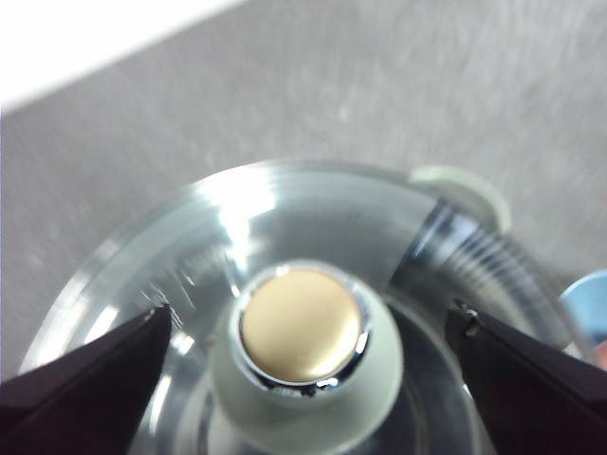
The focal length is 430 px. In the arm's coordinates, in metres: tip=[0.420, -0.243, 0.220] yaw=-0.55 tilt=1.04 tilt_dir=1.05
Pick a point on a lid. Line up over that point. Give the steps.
Lid: at (358, 220)
Spot straight below the gripper: (312, 328)
Error right in the image ≈ 0.024 m
Error up in the image ≈ 0.097 m
Image right, in the arm's axes = (cos(yaw), sin(yaw)) = (cos(-0.55), sin(-0.55)) = (0.853, -0.523)
Image up, in the arm's axes = (-sin(yaw), cos(yaw)) = (0.523, 0.853)
Move = error right * image right + error up * image up = 0.024 * (0.853, -0.523) + 0.097 * (0.523, 0.853) = (0.071, 0.070) m
Goal = tip + move = (0.420, -0.243) + (0.071, 0.070) = (0.491, -0.173) m
Distance to move = sqrt(0.071^2 + 0.070^2) = 0.100 m
Lined up before the move (within 0.02 m)? 0.100 >= 0.02, so no
